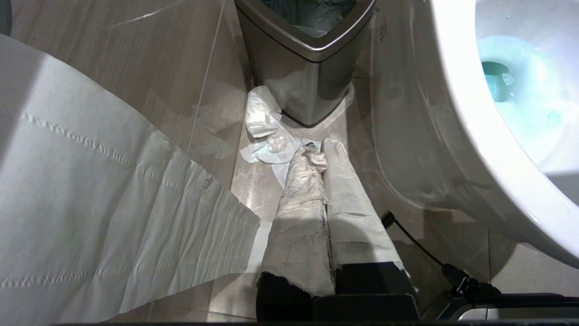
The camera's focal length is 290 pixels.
### So how far away from us is point [428, 247] in this picture, in mm? Number only.
650

### Camera distance of point [473, 308], in mm? Number only.
449

### Is point [81, 81] further away from the camera than point [507, 184]?
no

### What is the depth value of point [113, 242], in mm? Number only.
136

